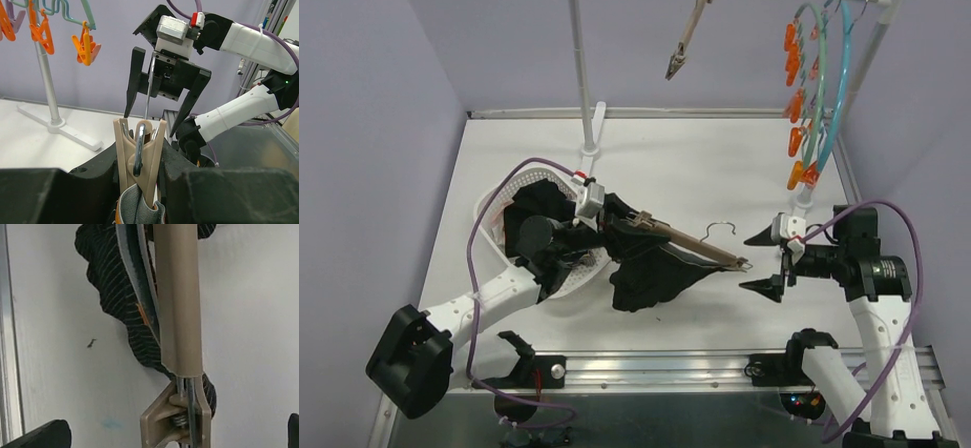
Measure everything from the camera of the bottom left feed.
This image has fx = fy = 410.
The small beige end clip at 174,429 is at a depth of 156mm.
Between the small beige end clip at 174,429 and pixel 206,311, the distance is 285mm.
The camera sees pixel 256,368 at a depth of 401mm.
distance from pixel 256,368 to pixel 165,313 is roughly 274mm
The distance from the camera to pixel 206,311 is 429mm.
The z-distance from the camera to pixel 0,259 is 455mm.
